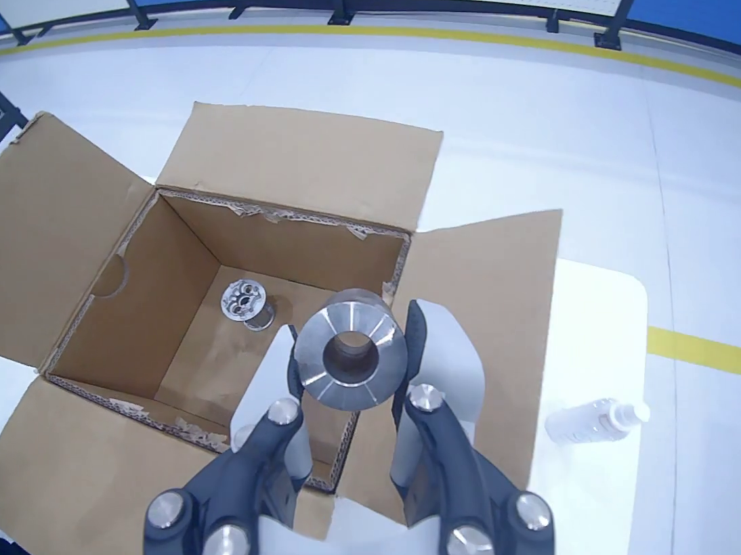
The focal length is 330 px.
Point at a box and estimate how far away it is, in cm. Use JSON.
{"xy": [83, 272], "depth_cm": 33.8}
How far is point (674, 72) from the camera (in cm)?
152.8
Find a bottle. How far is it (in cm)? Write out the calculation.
Position in the image: (604, 418)
Edges: (596, 400), (599, 440)
Size in the image = sqrt((599 - 596)**2 + (440 - 400)**2) = 40 px
True size ~ 3.7 cm
Distance = focal length * true size / size in the image = 330 * 3.7 / 40 = 30.5 cm
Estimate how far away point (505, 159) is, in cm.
138.1
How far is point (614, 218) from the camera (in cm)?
121.9
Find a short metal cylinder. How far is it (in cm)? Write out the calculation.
Position in the image: (242, 302)
Edges: (225, 291), (274, 316)
Size in the image = sqrt((274 - 225)**2 + (316 - 291)**2) = 55 px
True size ~ 7.1 cm
Distance = focal length * true size / size in the image = 330 * 7.1 / 55 = 42.6 cm
